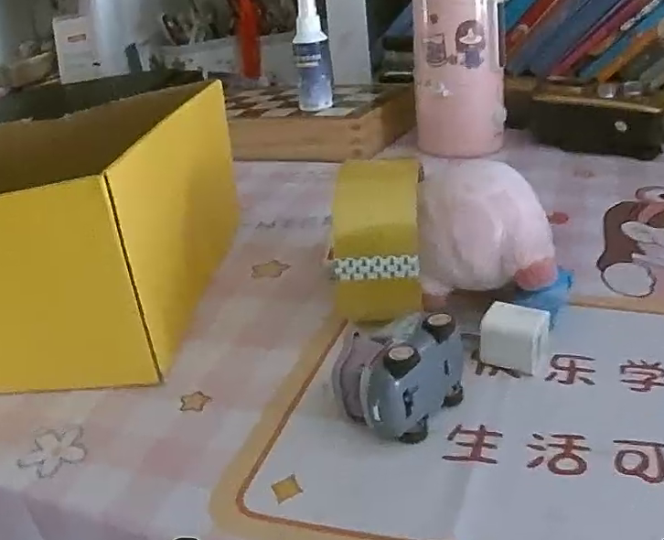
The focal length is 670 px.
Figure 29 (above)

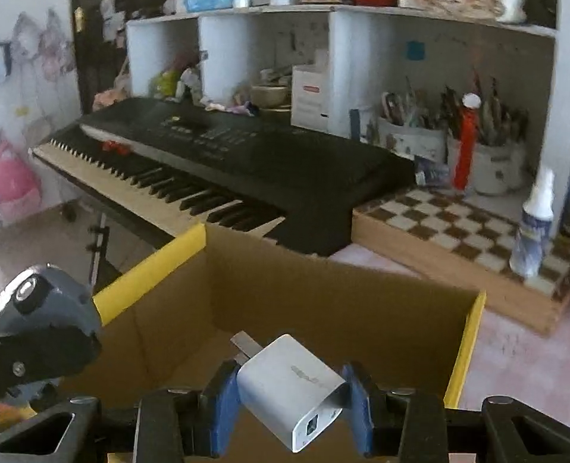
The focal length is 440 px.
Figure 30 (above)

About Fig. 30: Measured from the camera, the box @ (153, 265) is 12.7 in away.
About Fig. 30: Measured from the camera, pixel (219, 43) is 39.2 in away.
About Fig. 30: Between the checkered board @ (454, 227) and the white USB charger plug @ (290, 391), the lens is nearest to the white USB charger plug.
